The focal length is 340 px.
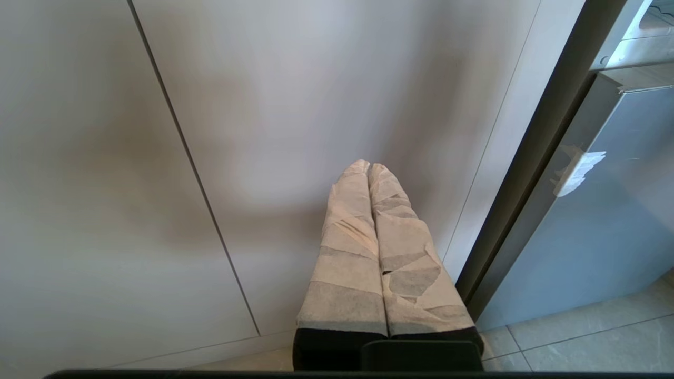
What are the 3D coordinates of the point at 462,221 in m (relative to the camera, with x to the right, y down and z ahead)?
(0.259, 0.058, 0.699)

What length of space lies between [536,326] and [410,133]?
860 millimetres

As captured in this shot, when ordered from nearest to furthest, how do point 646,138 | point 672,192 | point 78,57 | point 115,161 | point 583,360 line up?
point 78,57 < point 115,161 < point 646,138 < point 672,192 < point 583,360

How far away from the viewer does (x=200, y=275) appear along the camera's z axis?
61.2 cm

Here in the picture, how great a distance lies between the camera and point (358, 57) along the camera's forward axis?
0.394 m

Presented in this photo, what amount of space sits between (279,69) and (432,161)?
11.30 inches

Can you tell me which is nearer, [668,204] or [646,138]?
[646,138]

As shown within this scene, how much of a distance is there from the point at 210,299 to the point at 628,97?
744 millimetres

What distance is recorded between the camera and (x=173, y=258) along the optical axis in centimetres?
56.0

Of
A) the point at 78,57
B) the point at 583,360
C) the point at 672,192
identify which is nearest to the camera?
the point at 78,57

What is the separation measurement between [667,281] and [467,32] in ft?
4.108

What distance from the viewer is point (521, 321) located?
1.017 m

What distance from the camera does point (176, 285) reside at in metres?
0.617

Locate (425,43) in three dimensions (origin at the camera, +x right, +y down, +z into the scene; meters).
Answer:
(0.106, -0.175, 0.402)

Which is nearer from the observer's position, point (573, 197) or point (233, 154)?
point (233, 154)

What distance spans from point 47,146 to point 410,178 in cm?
47.8

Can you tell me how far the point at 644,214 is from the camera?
27.45 inches

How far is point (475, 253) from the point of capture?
83.7cm

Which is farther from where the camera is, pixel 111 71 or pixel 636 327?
pixel 636 327

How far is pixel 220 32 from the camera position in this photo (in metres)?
0.340

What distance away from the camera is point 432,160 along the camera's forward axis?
0.547 metres

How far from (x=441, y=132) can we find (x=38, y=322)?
74.6 cm

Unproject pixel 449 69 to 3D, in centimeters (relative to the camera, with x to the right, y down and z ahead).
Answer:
(14.6, -15.7, 43.5)
